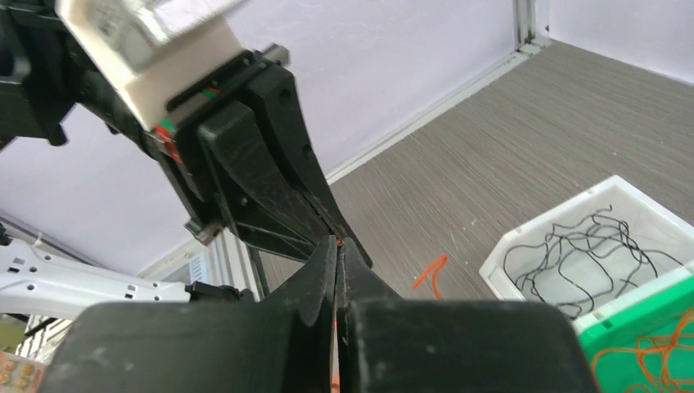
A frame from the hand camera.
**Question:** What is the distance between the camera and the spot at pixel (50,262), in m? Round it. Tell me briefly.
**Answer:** From the viewpoint of this photo, the spot at pixel (50,262) is 0.36m away.

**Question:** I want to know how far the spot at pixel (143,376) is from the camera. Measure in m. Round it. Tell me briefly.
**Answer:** The camera sees the spot at pixel (143,376) at a depth of 0.03m.

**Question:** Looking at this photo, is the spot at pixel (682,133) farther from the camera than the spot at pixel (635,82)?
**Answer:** No

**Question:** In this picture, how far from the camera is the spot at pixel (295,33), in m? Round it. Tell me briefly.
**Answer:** The spot at pixel (295,33) is at a depth of 0.59m.

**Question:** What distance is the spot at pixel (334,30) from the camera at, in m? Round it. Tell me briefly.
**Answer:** The depth of the spot at pixel (334,30) is 0.61m.

